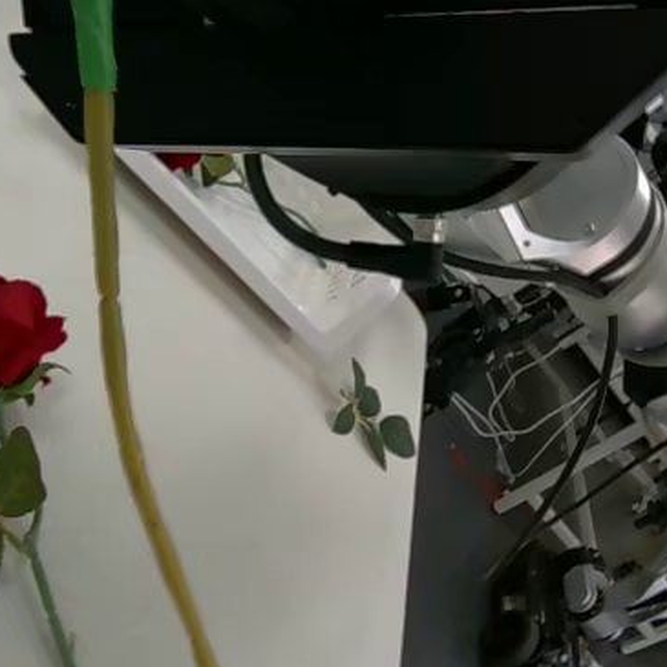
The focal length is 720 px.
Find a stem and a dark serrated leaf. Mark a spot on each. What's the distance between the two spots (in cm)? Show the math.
Stem: at (30, 547), depth ≈ 38.0 cm
Dark serrated leaf: at (15, 481), depth ≈ 35.6 cm
Gap across the image ≈ 3.7 cm
Depth gap = 38.0 − 35.6 = 2.4 cm
Straight-line distance = √(gap across the image² + depth gap²) = √(3.7² + 2.4²) = 4.4 cm
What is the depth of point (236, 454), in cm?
57.5
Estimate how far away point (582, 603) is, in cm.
241.4
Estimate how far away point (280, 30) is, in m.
0.109
